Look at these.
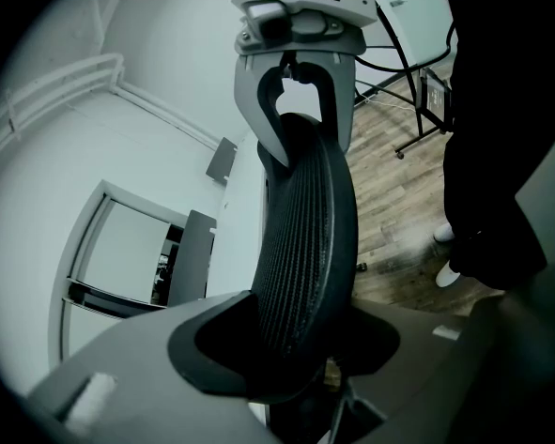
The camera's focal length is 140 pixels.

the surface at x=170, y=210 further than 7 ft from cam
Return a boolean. false
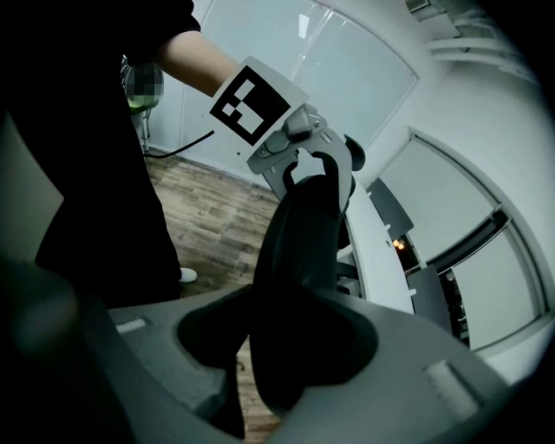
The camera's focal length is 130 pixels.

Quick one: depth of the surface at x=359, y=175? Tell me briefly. About 5.4 ft from the camera.
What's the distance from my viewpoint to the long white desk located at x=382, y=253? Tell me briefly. 2.7 ft or so.
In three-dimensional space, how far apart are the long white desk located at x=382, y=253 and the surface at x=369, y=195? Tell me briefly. Close to 3.0 ft.
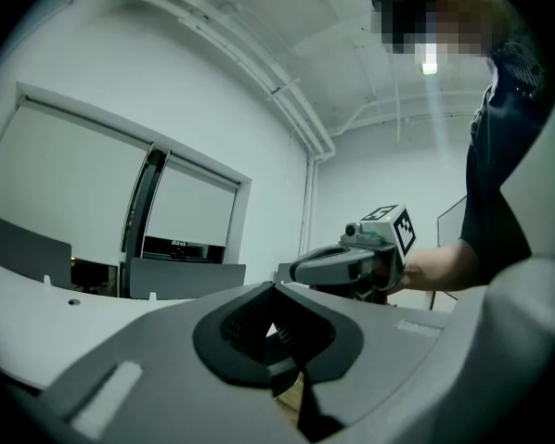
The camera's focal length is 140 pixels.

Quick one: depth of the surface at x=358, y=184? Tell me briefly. Close to 6.8 ft.
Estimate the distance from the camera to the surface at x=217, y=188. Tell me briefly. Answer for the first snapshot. About 5.0 ft.
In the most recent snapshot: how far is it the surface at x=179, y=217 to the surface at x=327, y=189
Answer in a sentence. The distance is about 7.3 ft.
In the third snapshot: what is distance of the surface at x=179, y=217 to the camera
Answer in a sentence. That's 3.2 ft.
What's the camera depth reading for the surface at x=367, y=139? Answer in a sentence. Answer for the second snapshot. The camera is 4.3 ft from the surface at x=367, y=139.
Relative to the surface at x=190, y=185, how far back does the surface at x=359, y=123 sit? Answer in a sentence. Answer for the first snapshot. The gap is 0.7 ft.
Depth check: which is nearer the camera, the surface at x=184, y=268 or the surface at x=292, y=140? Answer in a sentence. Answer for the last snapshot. The surface at x=184, y=268 is nearer the lens.
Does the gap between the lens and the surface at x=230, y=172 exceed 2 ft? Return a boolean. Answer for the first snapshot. true
